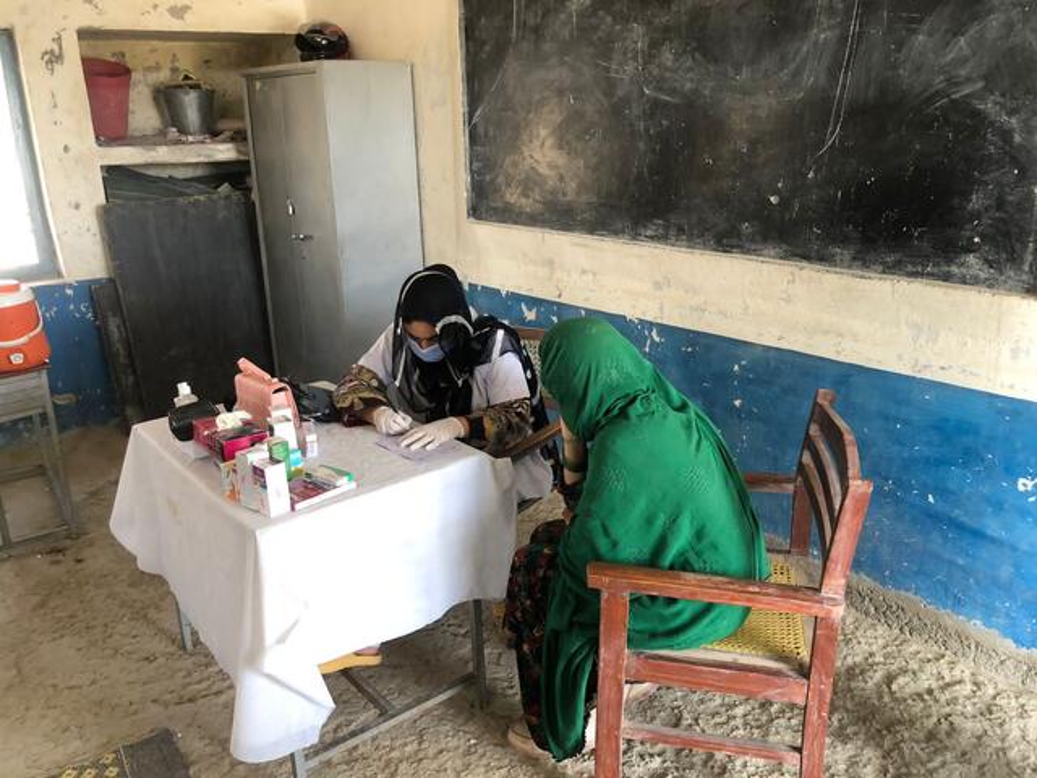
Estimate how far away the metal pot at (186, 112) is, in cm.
410.5
